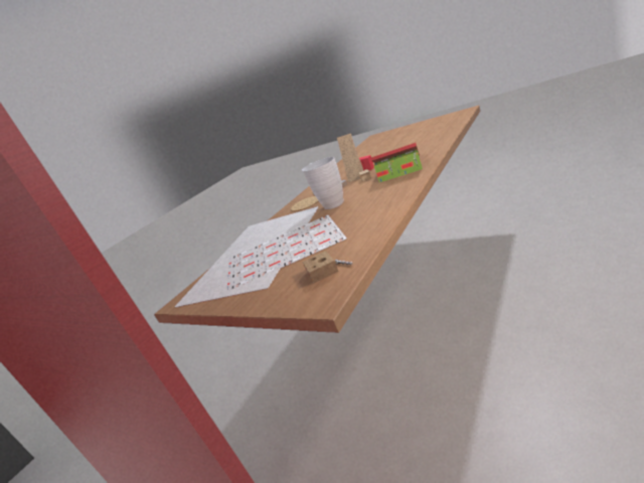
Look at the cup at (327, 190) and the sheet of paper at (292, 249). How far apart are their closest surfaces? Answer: 2 in.
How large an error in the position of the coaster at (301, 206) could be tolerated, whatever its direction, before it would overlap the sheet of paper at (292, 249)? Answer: 6 in.
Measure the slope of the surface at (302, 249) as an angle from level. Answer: 0°.
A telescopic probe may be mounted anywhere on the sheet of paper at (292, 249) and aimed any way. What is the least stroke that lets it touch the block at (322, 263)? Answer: 3 in.
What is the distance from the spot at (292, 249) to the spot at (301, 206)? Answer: 12 in.
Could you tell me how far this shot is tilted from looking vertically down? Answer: 68°.
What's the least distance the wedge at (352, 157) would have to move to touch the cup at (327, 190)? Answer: 6 in.
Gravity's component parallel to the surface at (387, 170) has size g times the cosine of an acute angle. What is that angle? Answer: 0°.
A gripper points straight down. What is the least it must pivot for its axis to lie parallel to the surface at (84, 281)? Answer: 0°.
